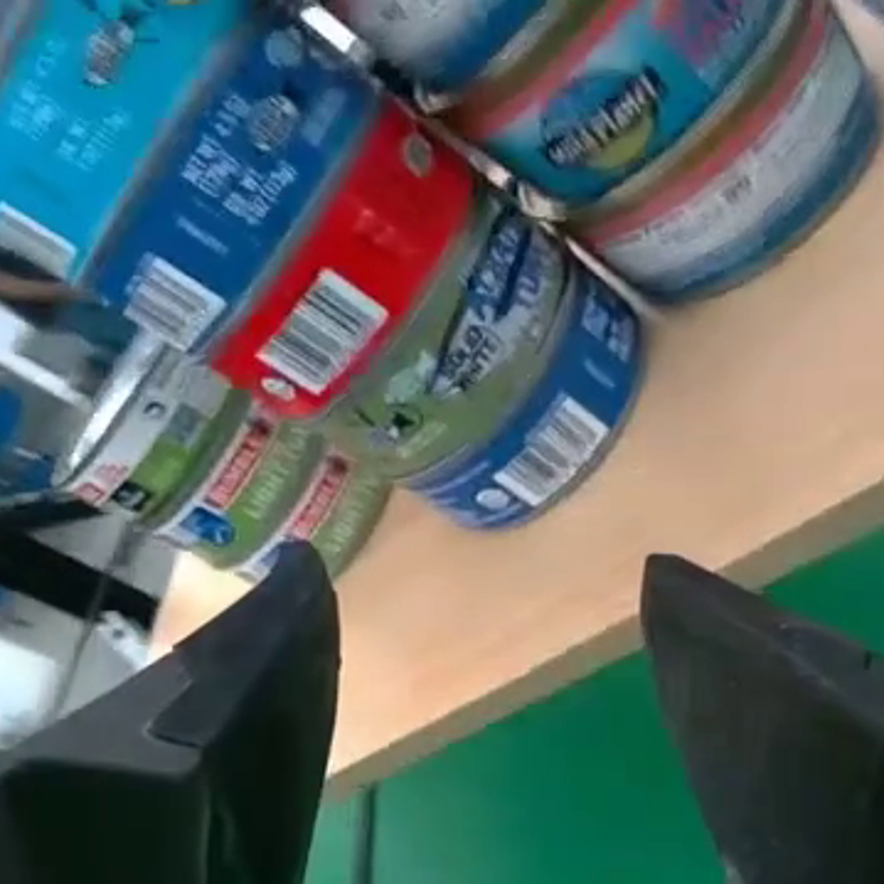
If you faced the camera, which of your ears, right or left, would be nearer to the blue-labelled tin located at [257, 151]?
Answer: Right
Swinging the camera to the left, is the blue-label tin located at [116, 60] lost from view later or earlier than the middle of the current shot?
Answer: Later
